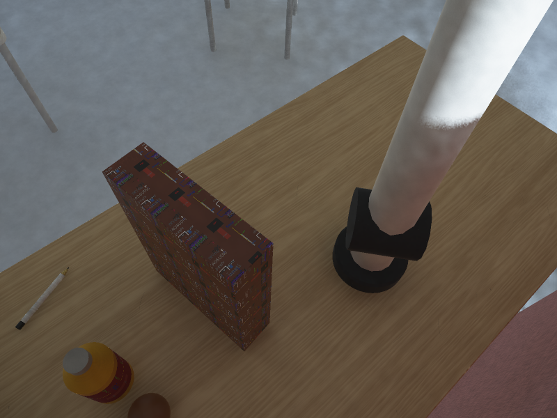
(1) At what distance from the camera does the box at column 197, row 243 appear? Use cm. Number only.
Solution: 42
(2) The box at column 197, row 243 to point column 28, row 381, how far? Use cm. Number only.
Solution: 41
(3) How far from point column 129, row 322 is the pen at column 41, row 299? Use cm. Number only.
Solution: 15
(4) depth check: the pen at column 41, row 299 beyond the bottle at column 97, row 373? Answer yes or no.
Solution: Yes
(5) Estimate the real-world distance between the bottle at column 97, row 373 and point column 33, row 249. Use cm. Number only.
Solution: 116
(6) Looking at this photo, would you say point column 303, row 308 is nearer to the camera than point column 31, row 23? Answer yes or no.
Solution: Yes
